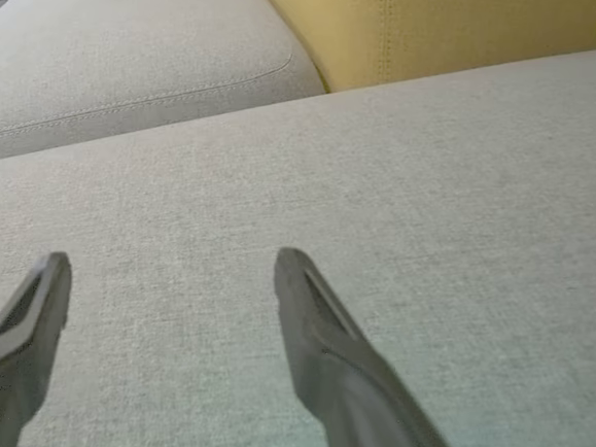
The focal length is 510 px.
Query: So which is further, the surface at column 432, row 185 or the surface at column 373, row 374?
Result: surface at column 432, row 185
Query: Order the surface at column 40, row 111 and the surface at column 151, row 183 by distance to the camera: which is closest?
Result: surface at column 151, row 183
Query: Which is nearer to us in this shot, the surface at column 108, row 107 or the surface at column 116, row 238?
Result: surface at column 116, row 238
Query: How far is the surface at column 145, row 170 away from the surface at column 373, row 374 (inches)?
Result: 9.5
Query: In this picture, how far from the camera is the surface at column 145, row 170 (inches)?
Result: 11.5
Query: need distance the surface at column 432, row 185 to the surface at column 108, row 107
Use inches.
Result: 14.6
